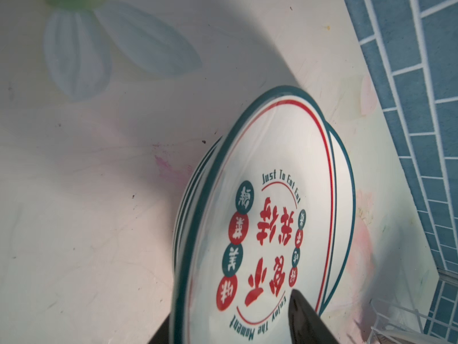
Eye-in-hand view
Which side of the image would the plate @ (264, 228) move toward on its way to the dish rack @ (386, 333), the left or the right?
right

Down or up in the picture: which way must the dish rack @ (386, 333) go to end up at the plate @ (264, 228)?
up

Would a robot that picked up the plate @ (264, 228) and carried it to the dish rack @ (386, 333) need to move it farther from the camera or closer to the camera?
farther

